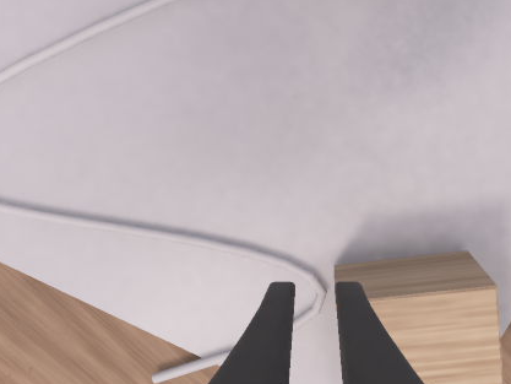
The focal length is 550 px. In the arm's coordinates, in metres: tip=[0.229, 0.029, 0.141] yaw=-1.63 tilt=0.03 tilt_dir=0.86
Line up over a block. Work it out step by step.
Block: pixel (441, 328)
Going straight down, the gripper lands at: (319, 211)
Gap right in the image ≈ 0.045 m
Gap up in the image ≈ -0.033 m
Image right, in the arm's axes = (cos(yaw), sin(yaw)) = (cos(-1.63), sin(-1.63)) = (-0.059, -0.998)
Image up, in the arm's axes = (-sin(yaw), cos(yaw)) = (0.998, -0.059)
Move = gap right × image right + gap up × image up = 0.045 × (-0.059, -0.998) + (-0.033) × (0.998, -0.059) = (-0.036, -0.043) m
Target = tip + move = (0.229, 0.029) + (-0.036, -0.043) = (0.193, -0.014) m
Distance to move = √((-0.036)² + (-0.043)²) = 0.056 m
Lined up before moving (within 0.02 m)? 0.056 ≥ 0.02, so no
